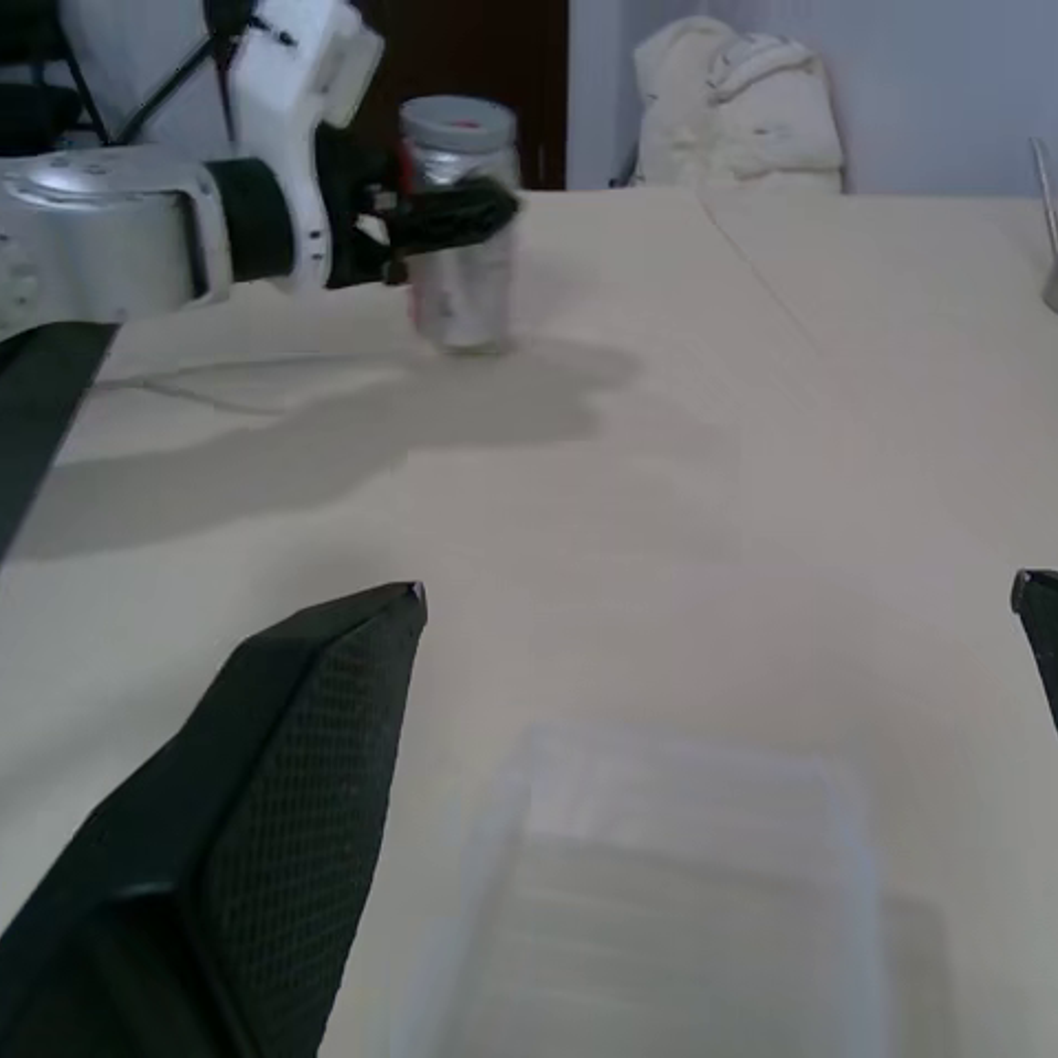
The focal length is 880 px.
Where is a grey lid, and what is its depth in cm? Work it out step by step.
Pixel: (444, 122)
Endpoints: (402, 125), (514, 125)
Apparent size = 514 − 402 = 112 px
Real size ≈ 5.2 cm
Depth = focal length × real size ÷ apparent size = 880 × 5.2 ÷ 112 = 40.9 cm
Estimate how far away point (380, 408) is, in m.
0.434
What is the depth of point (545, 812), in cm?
26.6
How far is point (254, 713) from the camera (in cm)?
6.8
